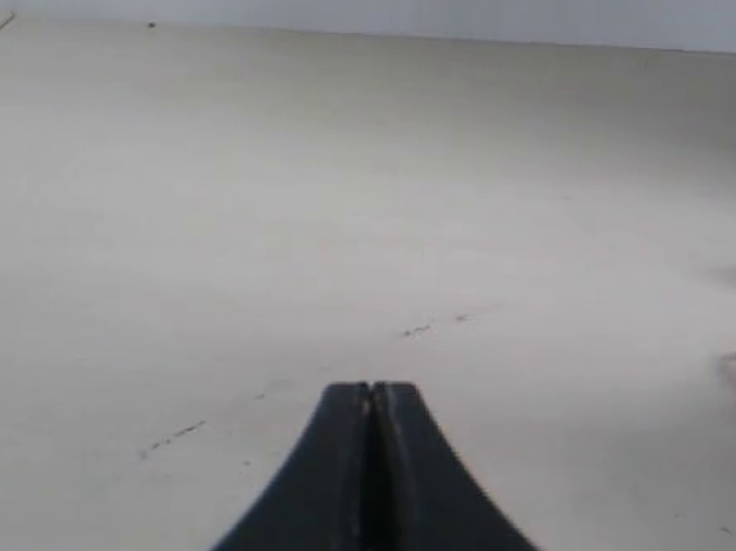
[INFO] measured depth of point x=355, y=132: 529mm
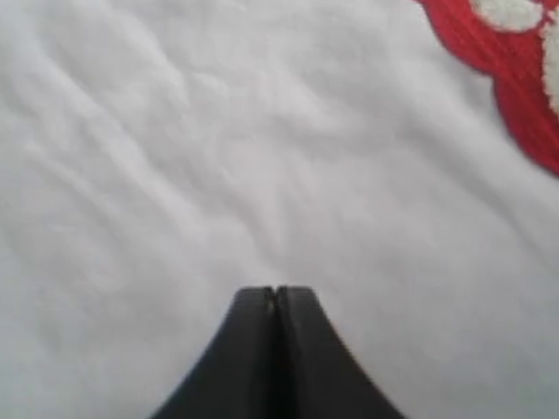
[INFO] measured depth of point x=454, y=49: 163mm
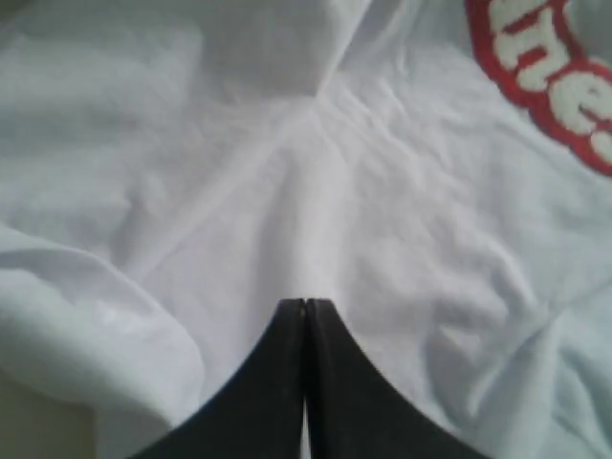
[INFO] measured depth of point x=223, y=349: 207mm
